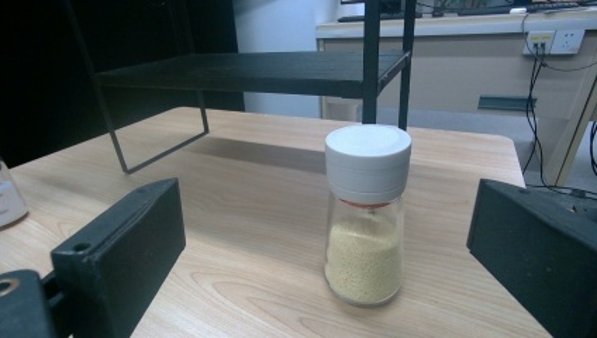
- distance camera the point at (490, 111)
No need to be exact.
- 166 centimetres.
- Judge whether the shaker lies more than 10 centimetres away from the camera.
- Yes.
- Give me the range from the camera to the point at (538, 89). No need to be exact.
- 158 centimetres.
